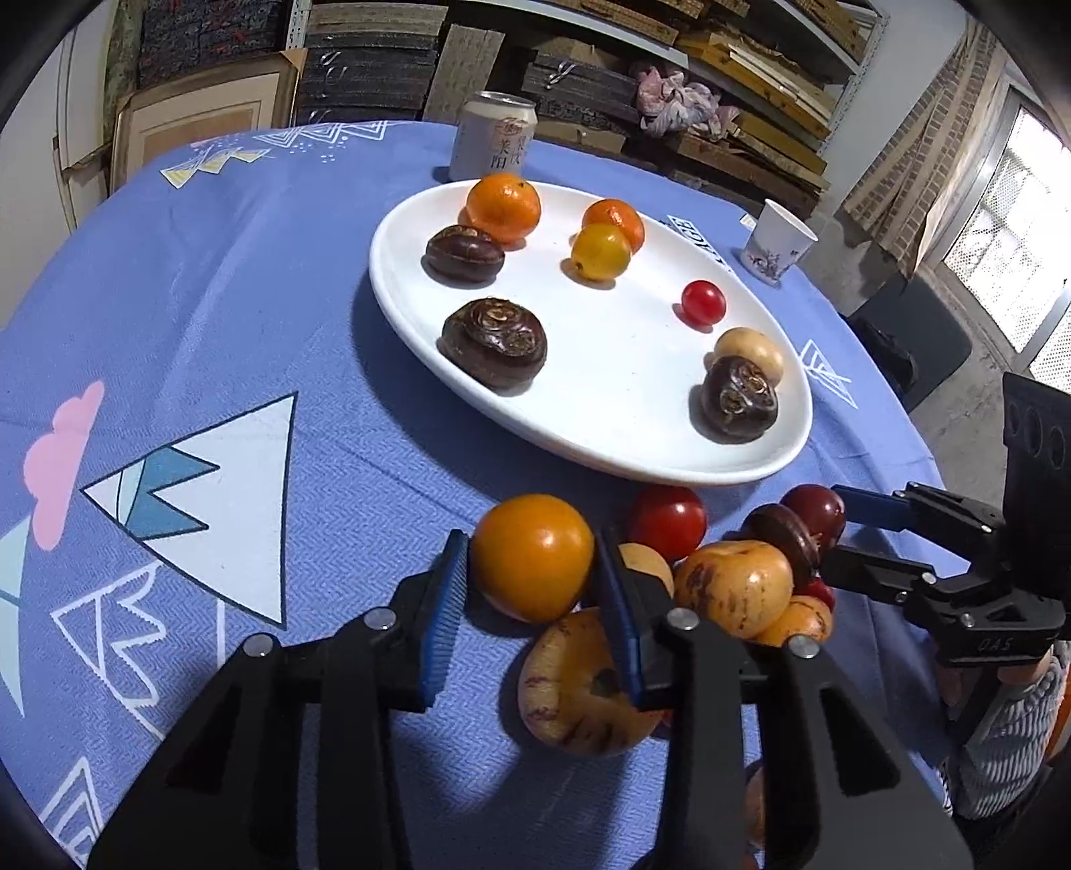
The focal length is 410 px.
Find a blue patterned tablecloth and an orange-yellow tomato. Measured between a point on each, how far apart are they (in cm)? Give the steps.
Blue patterned tablecloth: at (200, 301), depth ≈ 16.2 cm
Orange-yellow tomato: at (531, 555), depth ≈ 10.6 cm
Gap across the image ≈ 20.9 cm
Depth gap = 16.2 - 10.6 = 5.6 cm
Total distance = sqrt(gap across the image^2 + depth gap^2) = sqrt(20.9^2 + 5.6^2) = 21.6 cm
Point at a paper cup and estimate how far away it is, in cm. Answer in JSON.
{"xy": [776, 243], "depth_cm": 35.7}
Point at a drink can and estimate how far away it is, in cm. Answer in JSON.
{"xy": [493, 134], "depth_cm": 26.4}
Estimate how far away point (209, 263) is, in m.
0.179
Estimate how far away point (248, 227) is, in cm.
20.7
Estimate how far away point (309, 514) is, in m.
0.127
